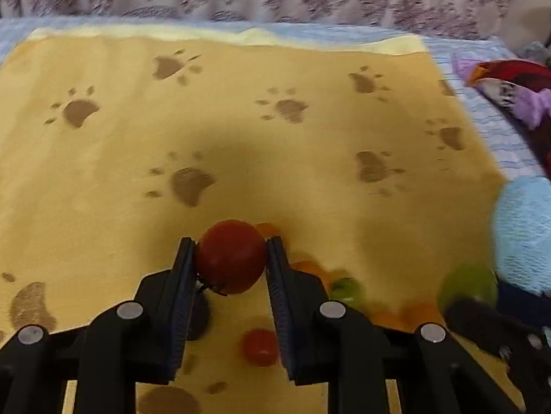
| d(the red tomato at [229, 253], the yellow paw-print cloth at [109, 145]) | 238 millimeters |
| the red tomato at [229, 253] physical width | 24 millimeters |
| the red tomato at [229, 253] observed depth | 108 millimeters |
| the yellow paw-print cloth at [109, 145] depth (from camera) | 310 millimeters |
